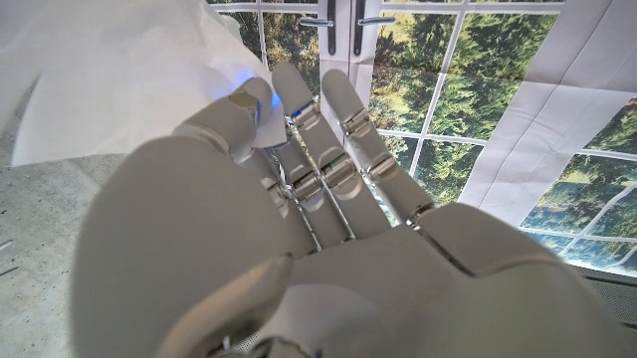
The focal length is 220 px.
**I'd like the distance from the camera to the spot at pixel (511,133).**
around 409 mm

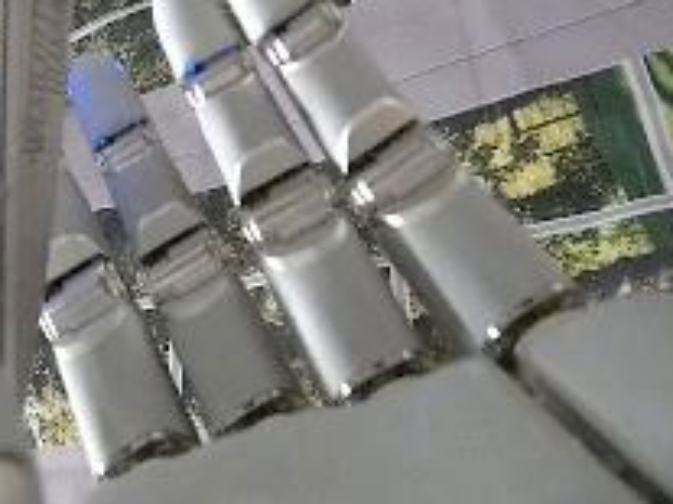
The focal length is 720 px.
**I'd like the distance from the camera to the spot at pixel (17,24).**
around 125 mm

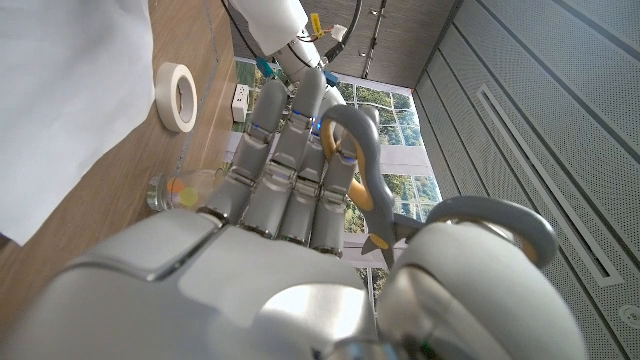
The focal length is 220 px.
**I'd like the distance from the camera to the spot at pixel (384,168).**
around 876 mm

